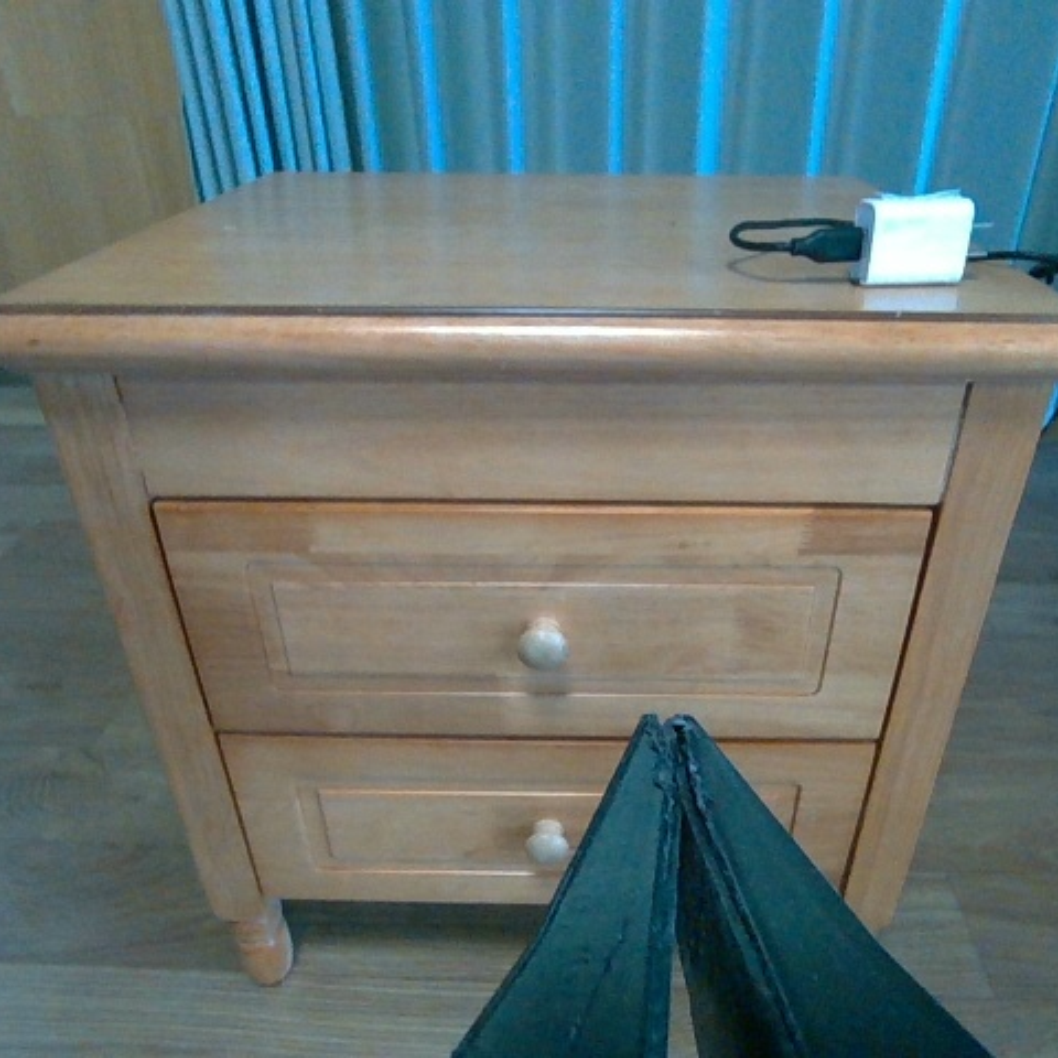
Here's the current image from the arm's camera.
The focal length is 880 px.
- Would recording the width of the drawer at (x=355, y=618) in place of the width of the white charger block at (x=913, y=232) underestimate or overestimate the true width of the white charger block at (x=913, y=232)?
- overestimate
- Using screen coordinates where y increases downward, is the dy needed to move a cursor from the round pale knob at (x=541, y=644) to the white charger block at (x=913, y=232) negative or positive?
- negative
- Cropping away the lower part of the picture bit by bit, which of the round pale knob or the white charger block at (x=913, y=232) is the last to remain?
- the white charger block
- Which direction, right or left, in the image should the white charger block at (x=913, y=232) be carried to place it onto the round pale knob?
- left
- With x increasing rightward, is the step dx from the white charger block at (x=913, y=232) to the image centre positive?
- no
